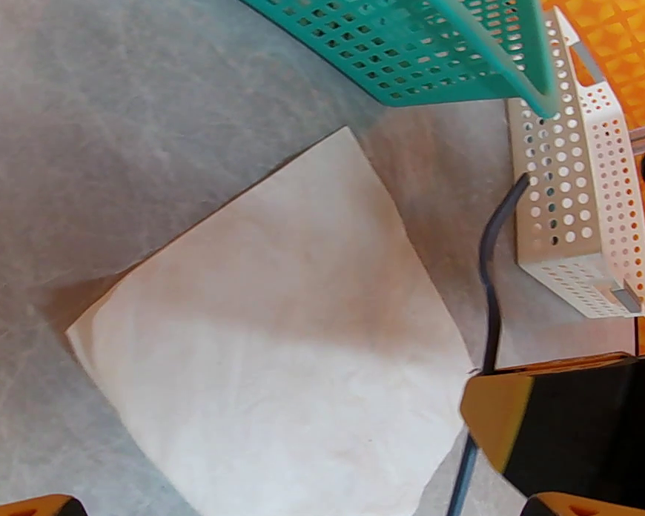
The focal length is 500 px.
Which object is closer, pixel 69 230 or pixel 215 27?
pixel 69 230

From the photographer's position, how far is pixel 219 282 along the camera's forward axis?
209 millimetres

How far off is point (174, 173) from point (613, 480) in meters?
0.21

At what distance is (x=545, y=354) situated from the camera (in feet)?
1.36

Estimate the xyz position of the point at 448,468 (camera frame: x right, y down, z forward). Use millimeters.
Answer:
(84, 135, 295)

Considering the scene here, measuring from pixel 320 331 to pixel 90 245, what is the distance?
117 millimetres

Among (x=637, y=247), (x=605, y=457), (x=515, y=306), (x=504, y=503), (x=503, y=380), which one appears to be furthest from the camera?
(x=637, y=247)

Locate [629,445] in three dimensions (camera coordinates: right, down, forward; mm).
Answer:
(98, 57, 125)

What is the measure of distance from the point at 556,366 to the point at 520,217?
0.870ft

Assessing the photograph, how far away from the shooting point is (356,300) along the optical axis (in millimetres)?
260

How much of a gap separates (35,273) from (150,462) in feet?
0.28

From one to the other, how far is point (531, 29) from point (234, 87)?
0.20m

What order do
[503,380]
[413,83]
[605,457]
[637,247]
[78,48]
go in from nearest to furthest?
[605,457] → [503,380] → [78,48] → [413,83] → [637,247]

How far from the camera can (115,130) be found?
0.19m

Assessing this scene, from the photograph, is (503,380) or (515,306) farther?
(515,306)

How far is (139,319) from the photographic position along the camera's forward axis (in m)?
0.18

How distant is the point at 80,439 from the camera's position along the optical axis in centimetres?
15.8

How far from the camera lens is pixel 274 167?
243 millimetres

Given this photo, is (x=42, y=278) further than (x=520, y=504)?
No

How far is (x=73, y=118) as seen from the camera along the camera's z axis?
177 mm

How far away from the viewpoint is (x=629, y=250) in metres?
0.49

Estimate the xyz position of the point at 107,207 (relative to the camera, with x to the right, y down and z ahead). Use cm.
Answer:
(-8.4, -2.1, 18.2)
